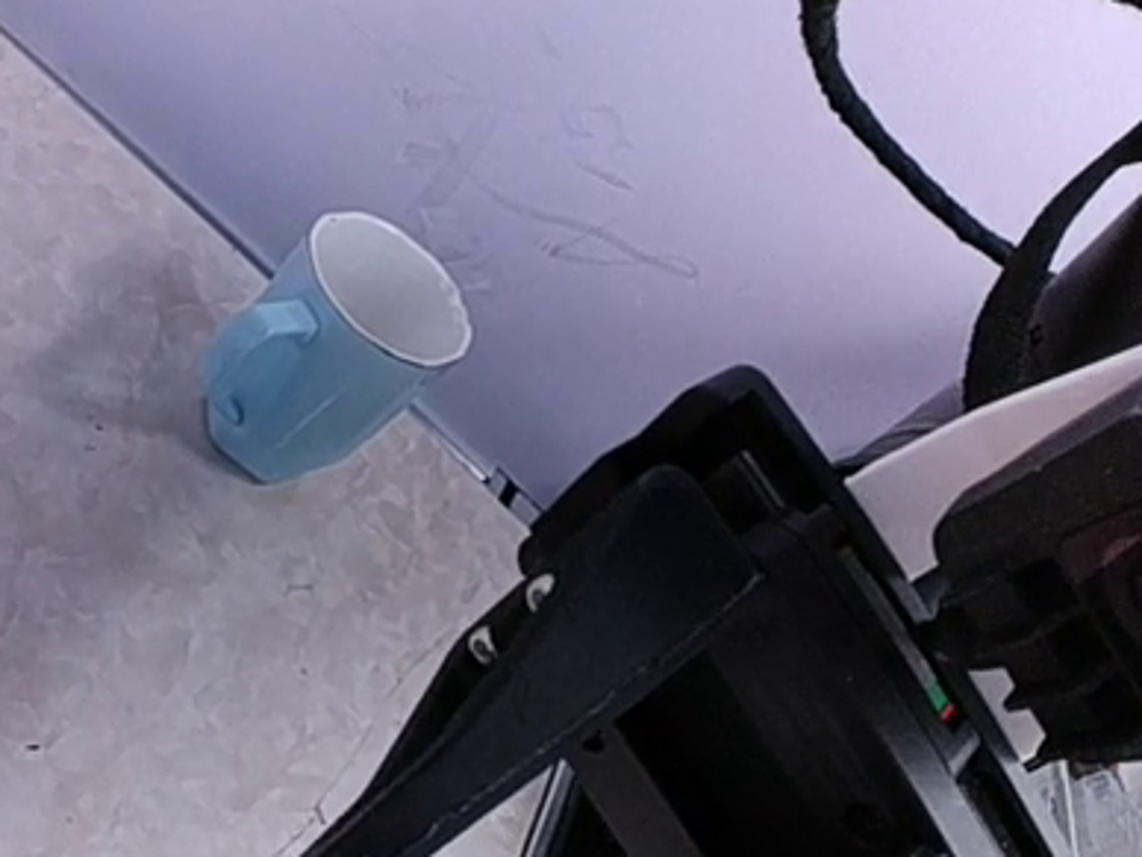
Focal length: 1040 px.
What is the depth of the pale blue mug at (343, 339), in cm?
46.2
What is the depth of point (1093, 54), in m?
0.41
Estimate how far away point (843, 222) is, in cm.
51.2
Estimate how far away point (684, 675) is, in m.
0.16
